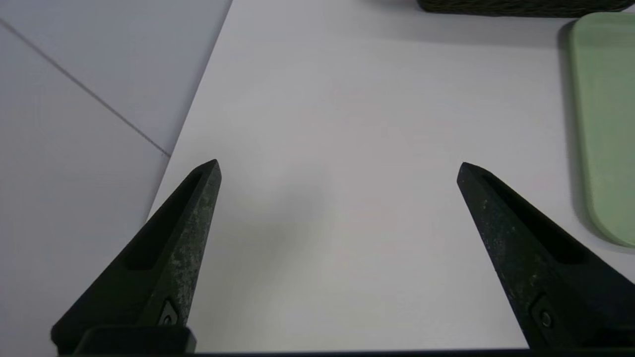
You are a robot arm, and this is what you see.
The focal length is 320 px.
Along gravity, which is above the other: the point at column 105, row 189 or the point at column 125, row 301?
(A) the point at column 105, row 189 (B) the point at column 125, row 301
(B)

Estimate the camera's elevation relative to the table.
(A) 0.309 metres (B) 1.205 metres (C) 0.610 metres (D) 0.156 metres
(A)

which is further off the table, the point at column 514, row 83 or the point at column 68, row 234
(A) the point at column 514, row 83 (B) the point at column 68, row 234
(B)

